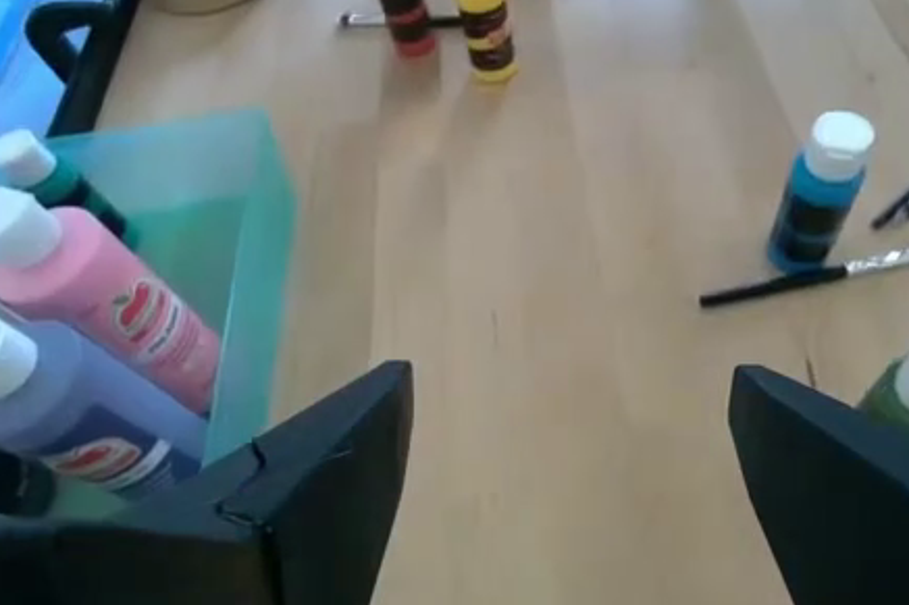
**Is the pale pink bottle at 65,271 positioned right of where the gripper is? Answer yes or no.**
No.

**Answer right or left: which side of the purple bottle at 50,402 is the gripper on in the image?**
Right.

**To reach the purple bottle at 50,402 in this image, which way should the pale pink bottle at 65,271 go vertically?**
Down.

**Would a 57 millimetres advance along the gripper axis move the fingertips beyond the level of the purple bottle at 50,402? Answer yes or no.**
No.

